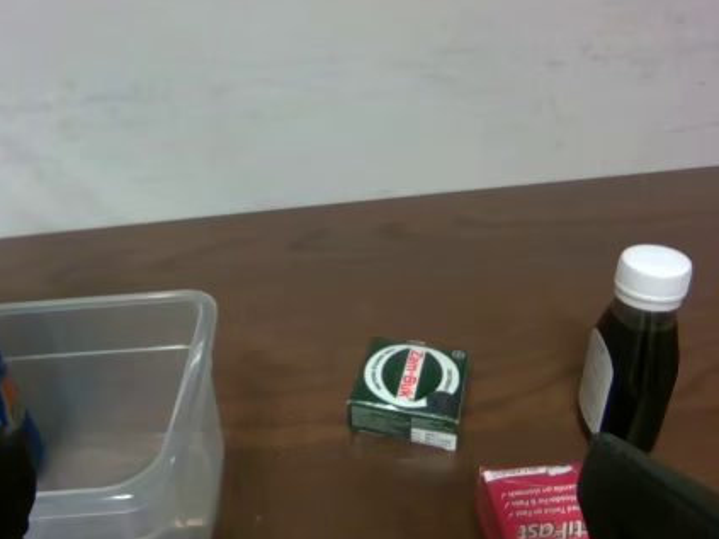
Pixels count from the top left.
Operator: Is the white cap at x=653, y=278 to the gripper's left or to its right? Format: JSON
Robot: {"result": "right"}
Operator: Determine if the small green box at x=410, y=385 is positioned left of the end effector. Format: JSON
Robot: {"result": false}
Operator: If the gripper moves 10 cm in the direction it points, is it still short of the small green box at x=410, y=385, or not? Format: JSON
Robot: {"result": true}
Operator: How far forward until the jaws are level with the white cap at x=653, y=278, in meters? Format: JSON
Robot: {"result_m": 0.154}
